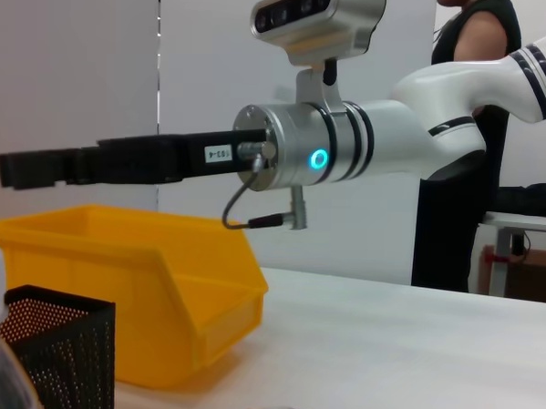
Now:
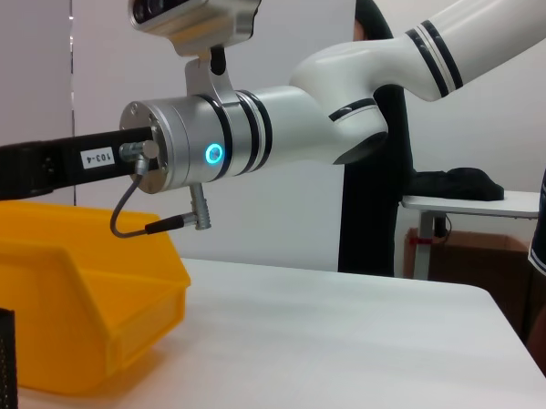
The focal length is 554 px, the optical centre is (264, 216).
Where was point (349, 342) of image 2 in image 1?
[425, 354]
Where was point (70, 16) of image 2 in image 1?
[158, 33]
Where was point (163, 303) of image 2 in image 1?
[244, 307]
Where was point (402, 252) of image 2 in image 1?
[477, 269]
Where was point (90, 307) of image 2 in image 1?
[179, 306]
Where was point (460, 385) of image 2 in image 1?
[542, 403]
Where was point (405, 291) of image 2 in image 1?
[483, 307]
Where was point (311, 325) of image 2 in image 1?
[385, 336]
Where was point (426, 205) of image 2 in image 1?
[503, 221]
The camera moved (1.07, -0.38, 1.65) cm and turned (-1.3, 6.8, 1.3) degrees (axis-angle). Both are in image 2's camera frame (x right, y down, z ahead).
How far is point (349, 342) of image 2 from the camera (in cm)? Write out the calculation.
In image 1: (425, 354)
Lens distortion: small
With the camera's turn undone = (425, 354) rotated by (1.3, -6.8, -1.3) degrees = (358, 334)
Disparity in x = 358 − 349 = 9 px, too small to triangulate
Depth by eye ≈ 54.9 cm
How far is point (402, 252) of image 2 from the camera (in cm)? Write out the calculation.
In image 1: (477, 269)
Lens distortion: small
With the camera's turn undone = (477, 269) rotated by (1.3, -6.8, -1.3) degrees = (405, 251)
Disparity in x = 405 − 402 = 3 px, too small to triangulate
Depth by eye ≈ 260.6 cm
